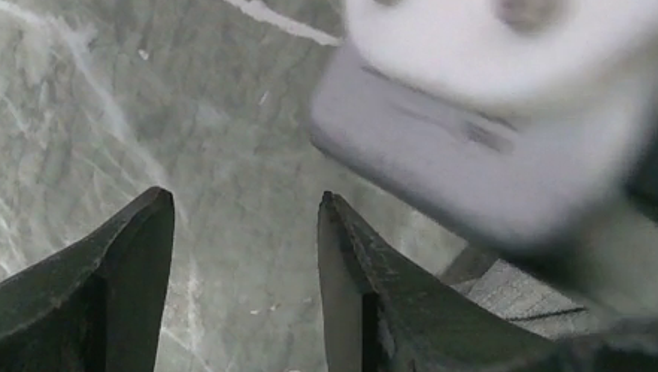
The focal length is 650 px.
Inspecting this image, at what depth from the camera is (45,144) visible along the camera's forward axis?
0.719 ft

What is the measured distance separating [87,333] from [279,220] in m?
0.13

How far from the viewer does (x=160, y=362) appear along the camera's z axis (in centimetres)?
21.8

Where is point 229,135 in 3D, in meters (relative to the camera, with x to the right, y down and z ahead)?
(-0.033, -0.017, 0.207)

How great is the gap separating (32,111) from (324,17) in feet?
0.36

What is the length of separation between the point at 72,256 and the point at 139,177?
121 millimetres

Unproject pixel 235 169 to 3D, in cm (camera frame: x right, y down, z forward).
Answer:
(-3.1, -0.5, 20.7)

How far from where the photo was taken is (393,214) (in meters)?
0.20

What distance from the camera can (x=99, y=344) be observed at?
8.2 centimetres

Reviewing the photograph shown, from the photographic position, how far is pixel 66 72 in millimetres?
215

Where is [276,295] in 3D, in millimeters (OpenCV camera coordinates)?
(-17, 34, 209)

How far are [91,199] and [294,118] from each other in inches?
3.05

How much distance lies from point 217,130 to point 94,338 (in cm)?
13.3

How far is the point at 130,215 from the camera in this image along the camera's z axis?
0.393 feet

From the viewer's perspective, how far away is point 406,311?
83mm

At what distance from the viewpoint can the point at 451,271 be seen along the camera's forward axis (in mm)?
199

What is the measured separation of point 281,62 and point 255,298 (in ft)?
0.25

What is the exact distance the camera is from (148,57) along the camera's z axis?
0.21m
